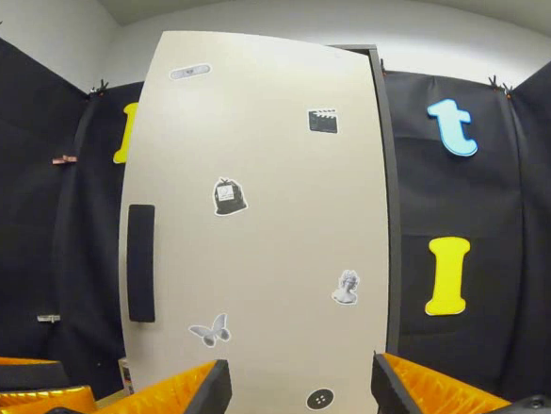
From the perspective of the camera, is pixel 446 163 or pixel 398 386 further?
pixel 446 163

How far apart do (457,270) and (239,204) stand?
87.6 centimetres

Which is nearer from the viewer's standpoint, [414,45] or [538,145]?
[538,145]

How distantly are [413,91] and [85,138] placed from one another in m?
1.39

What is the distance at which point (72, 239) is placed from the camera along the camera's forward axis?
38.98 inches

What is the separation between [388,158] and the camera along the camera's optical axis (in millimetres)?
406

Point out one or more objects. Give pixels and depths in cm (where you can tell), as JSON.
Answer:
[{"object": "cabinet door", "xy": [261, 255], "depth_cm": 36.3}, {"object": "handle", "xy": [141, 261]}]

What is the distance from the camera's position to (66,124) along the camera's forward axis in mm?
1076

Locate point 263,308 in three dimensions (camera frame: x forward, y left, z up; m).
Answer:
(0.351, 0.016, -0.141)

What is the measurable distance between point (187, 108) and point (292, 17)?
1.36 metres

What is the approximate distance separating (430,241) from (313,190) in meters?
0.73

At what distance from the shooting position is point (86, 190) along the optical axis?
41.39 inches

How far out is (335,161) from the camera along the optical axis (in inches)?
15.79

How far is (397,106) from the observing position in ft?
3.33

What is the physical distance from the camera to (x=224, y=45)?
405 mm

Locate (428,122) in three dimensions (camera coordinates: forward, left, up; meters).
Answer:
(0.987, -0.562, 0.368)

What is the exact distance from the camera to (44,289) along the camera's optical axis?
85.6 centimetres

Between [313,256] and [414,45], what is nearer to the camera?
[313,256]
